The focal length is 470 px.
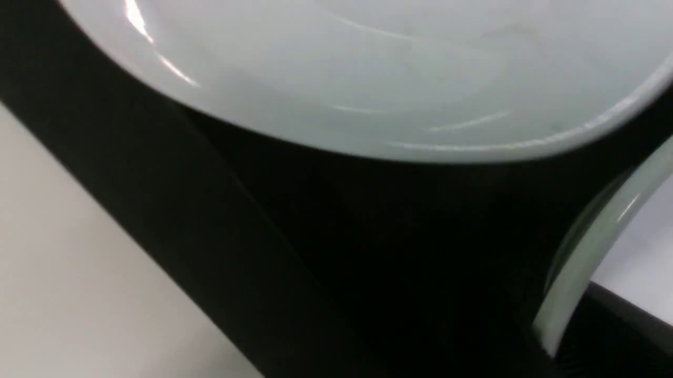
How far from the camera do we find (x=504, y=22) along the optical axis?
111mm

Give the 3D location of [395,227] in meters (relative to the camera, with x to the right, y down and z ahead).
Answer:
(0.016, 0.009, 0.132)

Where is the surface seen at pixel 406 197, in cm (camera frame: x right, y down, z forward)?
(1.9, 0.1, 12.9)

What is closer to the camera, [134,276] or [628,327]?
[628,327]

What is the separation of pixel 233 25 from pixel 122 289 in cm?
7.7

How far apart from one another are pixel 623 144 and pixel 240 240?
4.13 inches

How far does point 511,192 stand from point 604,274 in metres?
0.038

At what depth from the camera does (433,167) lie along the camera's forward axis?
0.128 m

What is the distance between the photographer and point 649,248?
0.138m

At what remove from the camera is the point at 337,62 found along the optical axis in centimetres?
11.0

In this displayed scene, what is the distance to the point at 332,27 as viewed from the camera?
4.22 inches

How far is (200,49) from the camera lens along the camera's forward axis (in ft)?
0.338

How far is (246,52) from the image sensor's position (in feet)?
0.348

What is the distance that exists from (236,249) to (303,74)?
0.043 m

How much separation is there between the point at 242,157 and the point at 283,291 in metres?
0.034

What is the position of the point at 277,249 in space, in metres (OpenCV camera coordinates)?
(-0.014, 0.013, 0.111)

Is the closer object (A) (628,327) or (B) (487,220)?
(A) (628,327)

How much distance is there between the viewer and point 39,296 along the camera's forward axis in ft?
0.421

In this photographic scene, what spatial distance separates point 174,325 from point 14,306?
0.138 ft

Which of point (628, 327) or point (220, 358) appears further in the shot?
point (220, 358)

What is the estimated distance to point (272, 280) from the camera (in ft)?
0.370
